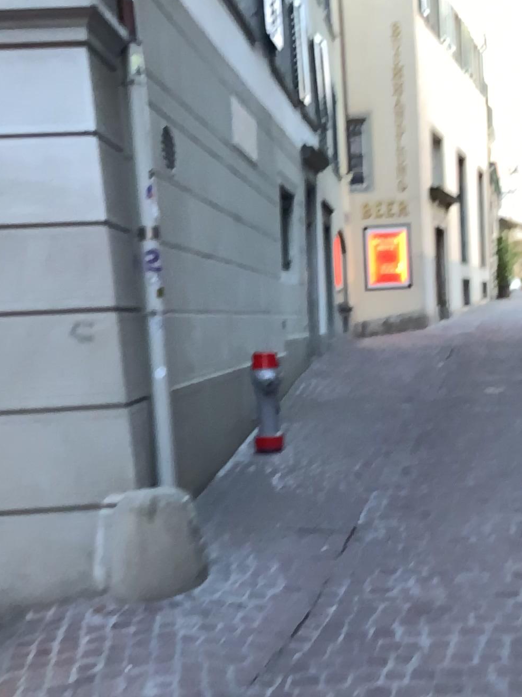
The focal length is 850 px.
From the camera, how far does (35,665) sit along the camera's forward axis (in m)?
3.42

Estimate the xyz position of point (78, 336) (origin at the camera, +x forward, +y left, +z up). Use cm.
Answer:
(401, 86, 6)

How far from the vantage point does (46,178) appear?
399cm

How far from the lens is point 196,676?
317 cm

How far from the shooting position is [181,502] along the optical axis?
13.0 feet

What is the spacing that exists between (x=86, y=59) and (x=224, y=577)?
8.45ft

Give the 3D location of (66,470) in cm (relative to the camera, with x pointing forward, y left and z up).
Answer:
(401, 92, -58)

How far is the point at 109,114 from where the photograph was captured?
4137 mm

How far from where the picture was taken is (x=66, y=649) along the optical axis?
3512mm

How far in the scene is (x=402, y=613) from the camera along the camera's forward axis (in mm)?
3507

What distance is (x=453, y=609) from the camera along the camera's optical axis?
11.4 ft

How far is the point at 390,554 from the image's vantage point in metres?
4.25

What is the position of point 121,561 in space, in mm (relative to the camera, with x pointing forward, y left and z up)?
(3799, 621, -952)
